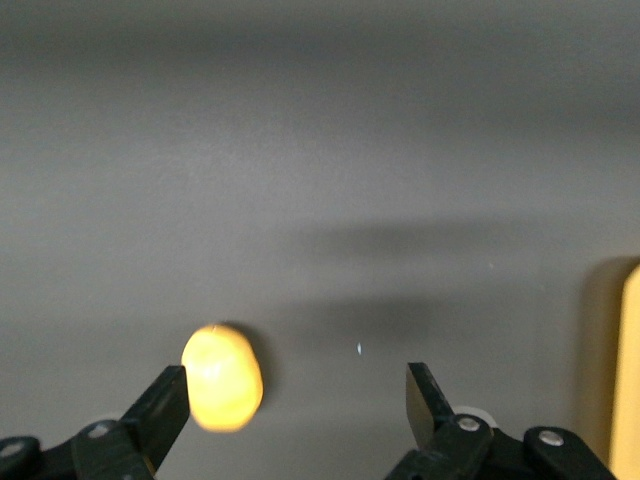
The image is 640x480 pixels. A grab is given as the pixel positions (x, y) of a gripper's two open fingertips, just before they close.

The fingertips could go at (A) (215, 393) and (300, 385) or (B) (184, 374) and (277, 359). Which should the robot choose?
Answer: B

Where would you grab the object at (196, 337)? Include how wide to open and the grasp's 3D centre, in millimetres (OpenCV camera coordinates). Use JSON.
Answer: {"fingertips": [[190, 379], [271, 361]], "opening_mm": 75, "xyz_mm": [-82, 112, 342]}

